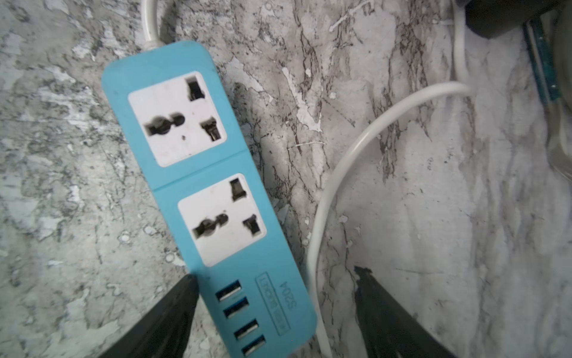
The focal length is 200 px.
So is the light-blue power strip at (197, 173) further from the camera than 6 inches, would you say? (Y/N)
N.

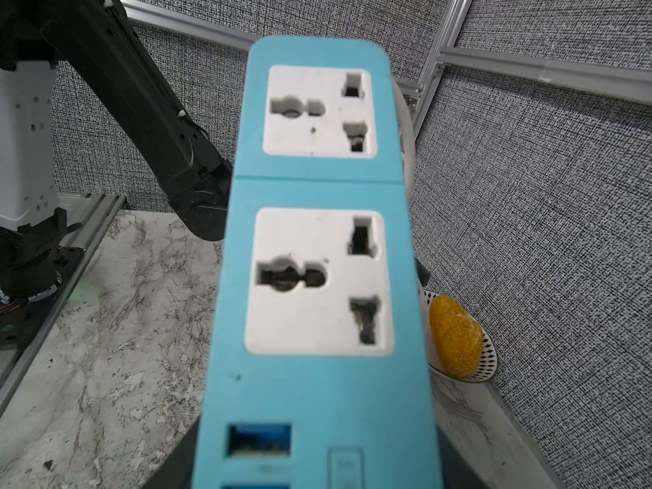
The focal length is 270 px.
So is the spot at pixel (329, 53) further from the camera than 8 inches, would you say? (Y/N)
N.

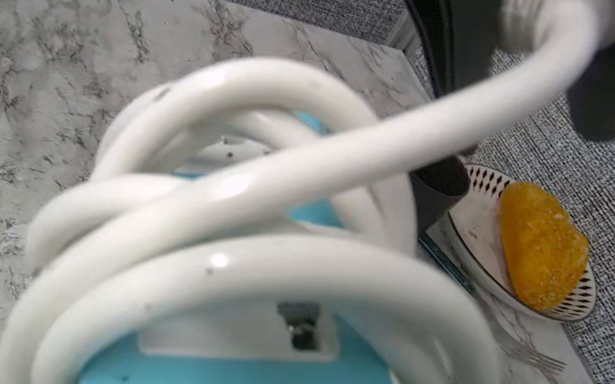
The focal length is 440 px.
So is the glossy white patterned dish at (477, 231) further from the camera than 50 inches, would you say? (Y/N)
N.

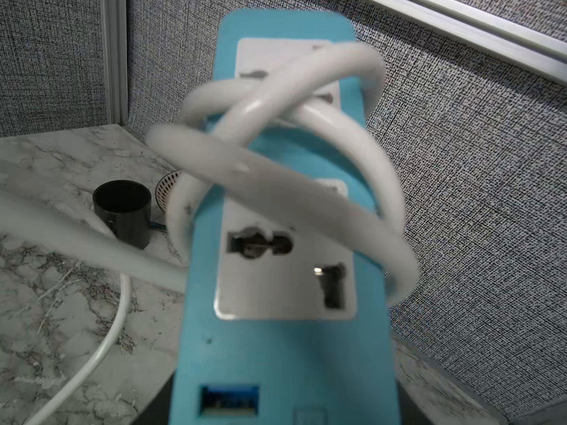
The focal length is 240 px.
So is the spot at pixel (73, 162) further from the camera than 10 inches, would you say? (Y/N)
Y.

